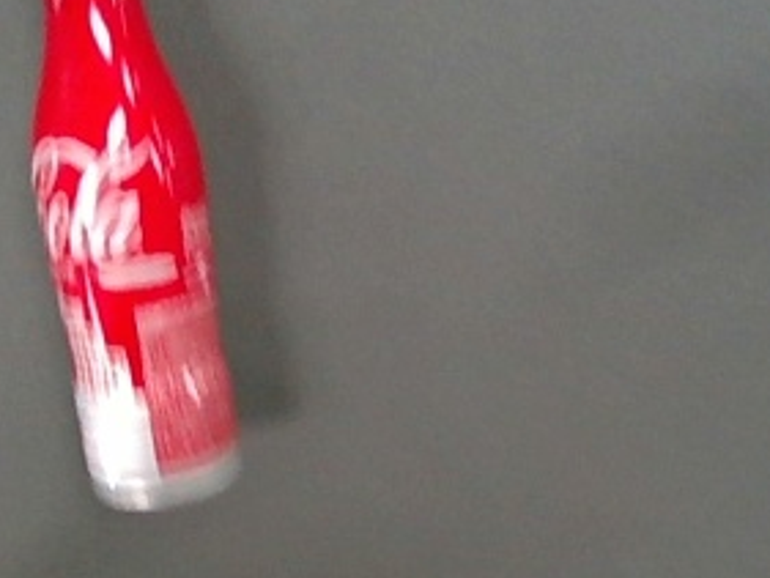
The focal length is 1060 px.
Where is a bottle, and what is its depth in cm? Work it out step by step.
Location: (119, 187)
Opposite edges: (39, 205), (204, 178)
Span in the image = sqrt((204 - 39)**2 + (205 - 178)**2) = 167 px
Physical span ~ 5.0 cm
Depth = focal length * physical span / span in the image = 1060 * 5.0 / 167 = 31.7 cm
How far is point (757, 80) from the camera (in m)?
0.366
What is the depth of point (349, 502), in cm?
40.6
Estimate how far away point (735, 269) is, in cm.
39.1
